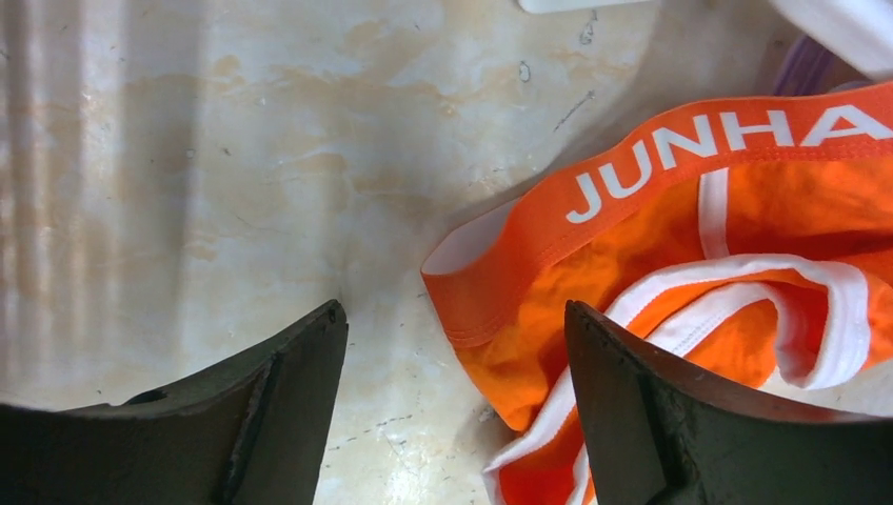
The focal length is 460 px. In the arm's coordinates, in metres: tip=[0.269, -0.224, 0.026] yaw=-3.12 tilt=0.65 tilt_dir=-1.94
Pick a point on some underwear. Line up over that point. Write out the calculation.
Underwear: at (711, 230)
Spot straight below the gripper: (453, 311)
Error right in the picture ~ 0.102 m
Error up in the picture ~ 0.020 m
Picture right, in the arm's axes = (cos(yaw), sin(yaw)) = (cos(-3.12), sin(-3.12)) = (-1.000, -0.022)
Picture up, in the arm's axes = (-sin(yaw), cos(yaw)) = (0.022, -1.000)
Move = error right * picture right + error up * picture up = 0.102 * (-1.000, -0.022) + 0.020 * (0.022, -1.000) = (-0.102, -0.022) m
New position = tip + move = (0.269, -0.224) + (-0.102, -0.022) = (0.167, -0.246) m
Length of the move = sqrt((-0.102)**2 + (-0.022)**2) = 0.104 m
Lined up before the move (within 0.02 m)? 0.104 >= 0.02, so no
